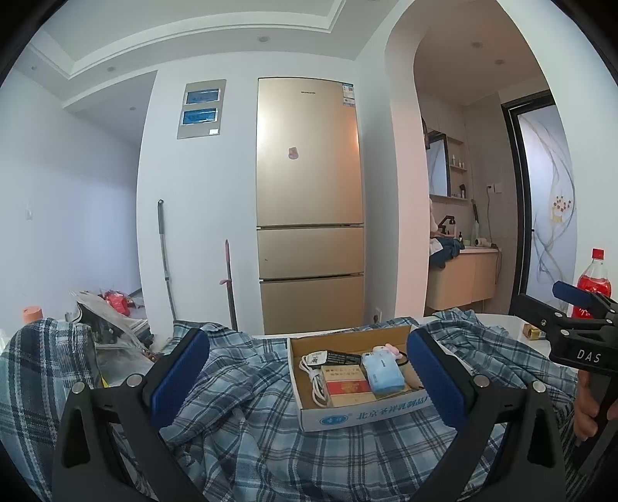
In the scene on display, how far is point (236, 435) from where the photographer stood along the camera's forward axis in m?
0.209

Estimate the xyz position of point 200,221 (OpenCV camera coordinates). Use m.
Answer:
(-0.743, -0.267, 1.490)

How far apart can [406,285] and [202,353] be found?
1.415 m

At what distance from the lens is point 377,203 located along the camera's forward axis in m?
1.535

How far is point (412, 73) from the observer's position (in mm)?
1167

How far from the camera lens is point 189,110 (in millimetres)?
1344

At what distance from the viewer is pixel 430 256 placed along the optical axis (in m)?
1.396

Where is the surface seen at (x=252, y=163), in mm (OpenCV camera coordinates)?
(-391, -663, 1504)

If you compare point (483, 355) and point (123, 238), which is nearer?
point (483, 355)

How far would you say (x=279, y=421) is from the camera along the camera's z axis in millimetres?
241

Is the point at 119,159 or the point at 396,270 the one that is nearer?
the point at 396,270

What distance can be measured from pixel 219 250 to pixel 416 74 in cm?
220.1

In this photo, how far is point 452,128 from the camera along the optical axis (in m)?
1.752

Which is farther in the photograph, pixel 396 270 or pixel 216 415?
pixel 396 270

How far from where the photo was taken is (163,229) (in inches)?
56.62

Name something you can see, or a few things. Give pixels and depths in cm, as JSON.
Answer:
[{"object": "limp plaid shirt", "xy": [270, 436], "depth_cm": 21.2}, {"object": "cardboard box", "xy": [359, 390], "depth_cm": 25.8}]

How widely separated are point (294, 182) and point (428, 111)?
5.526 feet

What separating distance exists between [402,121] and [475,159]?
3.962 ft
